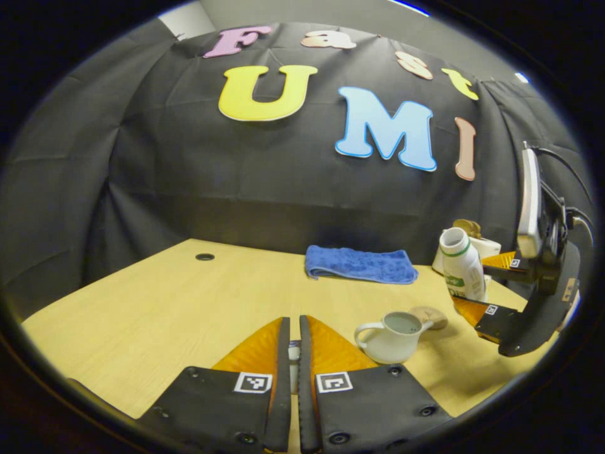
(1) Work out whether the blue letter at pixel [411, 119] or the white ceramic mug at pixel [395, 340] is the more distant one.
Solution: the blue letter
